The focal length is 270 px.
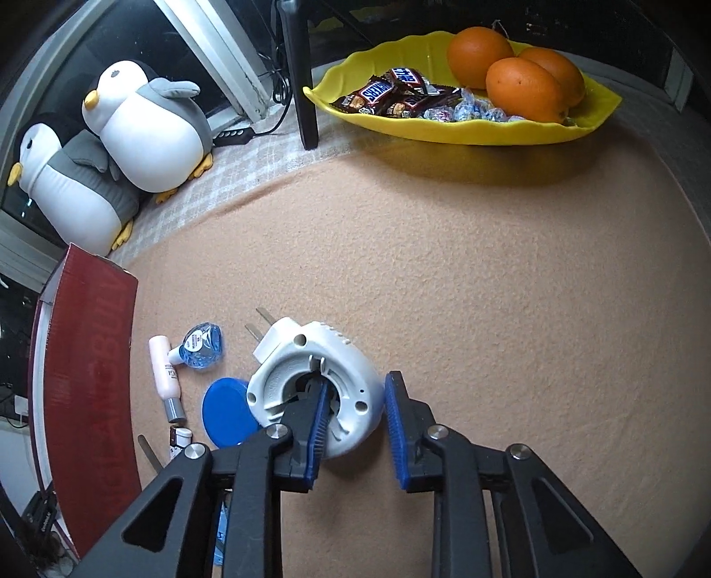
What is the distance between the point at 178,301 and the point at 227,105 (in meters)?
0.30

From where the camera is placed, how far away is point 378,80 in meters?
0.20

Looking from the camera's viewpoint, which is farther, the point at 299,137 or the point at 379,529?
the point at 299,137

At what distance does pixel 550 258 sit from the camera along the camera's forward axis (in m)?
0.14

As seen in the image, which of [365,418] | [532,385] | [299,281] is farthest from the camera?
[299,281]

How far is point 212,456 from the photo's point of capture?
2.64 inches

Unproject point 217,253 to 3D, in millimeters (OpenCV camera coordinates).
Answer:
(-123, -49, 216)

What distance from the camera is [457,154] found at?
0.605ft

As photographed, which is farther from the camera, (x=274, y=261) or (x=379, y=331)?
(x=274, y=261)

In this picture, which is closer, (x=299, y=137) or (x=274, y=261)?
(x=274, y=261)

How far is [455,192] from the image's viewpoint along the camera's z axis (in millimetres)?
174

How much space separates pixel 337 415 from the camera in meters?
0.11

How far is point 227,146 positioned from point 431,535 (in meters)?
0.44

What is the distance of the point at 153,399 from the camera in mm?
191

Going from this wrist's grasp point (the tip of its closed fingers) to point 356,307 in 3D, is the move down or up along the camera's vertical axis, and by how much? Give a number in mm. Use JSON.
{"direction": "up", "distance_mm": 38}

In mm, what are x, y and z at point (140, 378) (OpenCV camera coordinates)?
(-214, 68, 203)

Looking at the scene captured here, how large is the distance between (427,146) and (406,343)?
16.2 centimetres

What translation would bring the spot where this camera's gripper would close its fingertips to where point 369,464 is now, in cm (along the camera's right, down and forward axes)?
(0.6, 5.1, 0.8)

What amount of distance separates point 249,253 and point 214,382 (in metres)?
0.10

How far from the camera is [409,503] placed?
124mm

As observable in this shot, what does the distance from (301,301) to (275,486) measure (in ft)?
0.42

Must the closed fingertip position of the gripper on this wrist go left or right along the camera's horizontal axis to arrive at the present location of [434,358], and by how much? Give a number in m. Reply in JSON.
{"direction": "right", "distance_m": 0.042}

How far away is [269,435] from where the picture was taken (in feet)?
0.25

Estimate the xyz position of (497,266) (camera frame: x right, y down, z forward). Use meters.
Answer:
(0.086, -0.026, 0.151)

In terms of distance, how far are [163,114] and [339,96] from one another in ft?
0.66

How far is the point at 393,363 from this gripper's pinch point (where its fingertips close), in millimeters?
30

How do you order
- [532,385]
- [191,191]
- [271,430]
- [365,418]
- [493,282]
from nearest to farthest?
[271,430] → [365,418] → [532,385] → [493,282] → [191,191]
